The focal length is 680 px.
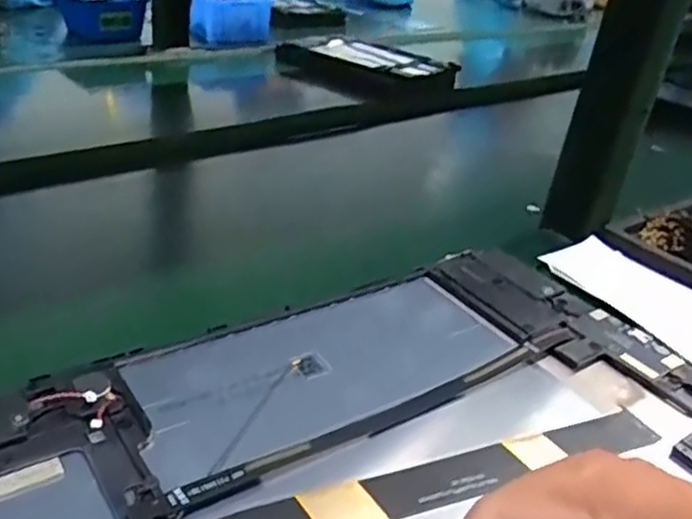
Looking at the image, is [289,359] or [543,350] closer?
[289,359]

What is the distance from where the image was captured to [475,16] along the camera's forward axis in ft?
6.165

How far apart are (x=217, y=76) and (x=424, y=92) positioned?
1.276 feet

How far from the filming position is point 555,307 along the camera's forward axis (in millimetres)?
266

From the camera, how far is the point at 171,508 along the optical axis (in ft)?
0.540

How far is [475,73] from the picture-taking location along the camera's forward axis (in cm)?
198.6

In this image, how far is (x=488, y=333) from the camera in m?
0.253

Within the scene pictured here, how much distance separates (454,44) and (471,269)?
1.830 meters

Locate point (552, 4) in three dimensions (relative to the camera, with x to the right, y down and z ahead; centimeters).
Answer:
(48.1, -59.5, 162.5)

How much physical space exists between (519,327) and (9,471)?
0.565 ft

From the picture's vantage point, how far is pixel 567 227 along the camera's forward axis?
568 mm

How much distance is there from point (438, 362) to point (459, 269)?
5.9 cm

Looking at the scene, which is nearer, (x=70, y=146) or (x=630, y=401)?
(x=630, y=401)

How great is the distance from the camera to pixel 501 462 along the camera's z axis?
197mm

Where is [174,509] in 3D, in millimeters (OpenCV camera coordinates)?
(-42, 61, 165)

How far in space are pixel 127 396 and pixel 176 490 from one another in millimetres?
38

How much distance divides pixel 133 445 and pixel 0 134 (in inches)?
48.22

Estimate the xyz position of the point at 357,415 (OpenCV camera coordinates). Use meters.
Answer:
(0.003, 0.047, 0.207)

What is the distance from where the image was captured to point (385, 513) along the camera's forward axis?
6.89 inches

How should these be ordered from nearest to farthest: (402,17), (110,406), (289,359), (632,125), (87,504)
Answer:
(87,504) → (110,406) → (289,359) → (632,125) → (402,17)

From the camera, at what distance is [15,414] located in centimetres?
18.3

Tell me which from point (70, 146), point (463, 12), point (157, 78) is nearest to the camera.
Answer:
point (157, 78)

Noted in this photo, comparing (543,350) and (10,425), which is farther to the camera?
(543,350)
